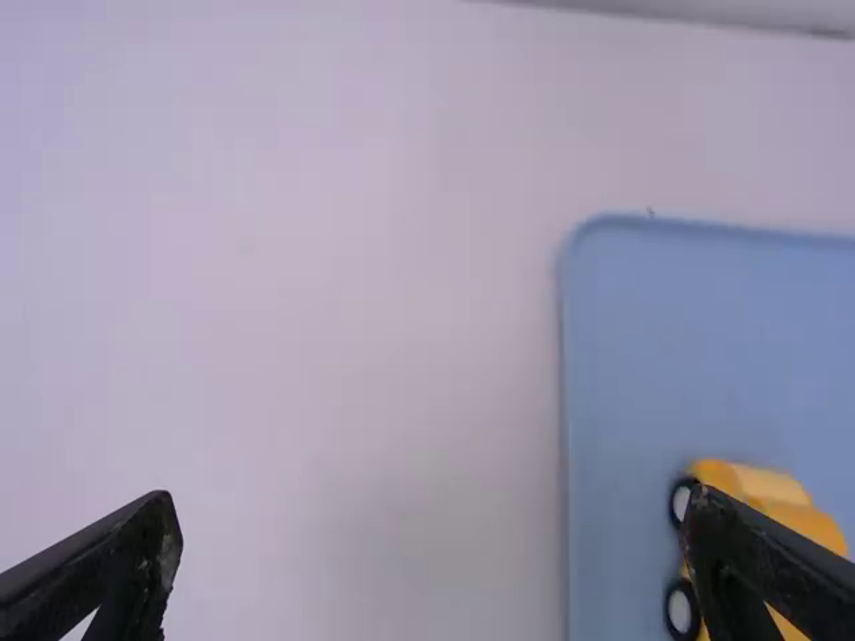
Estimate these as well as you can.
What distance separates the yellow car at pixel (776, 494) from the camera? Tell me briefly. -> The yellow car at pixel (776, 494) sits about 23.5 cm away.
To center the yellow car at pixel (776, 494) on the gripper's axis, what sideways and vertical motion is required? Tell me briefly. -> Shift 15.7 cm to the right and 9.9 cm down.
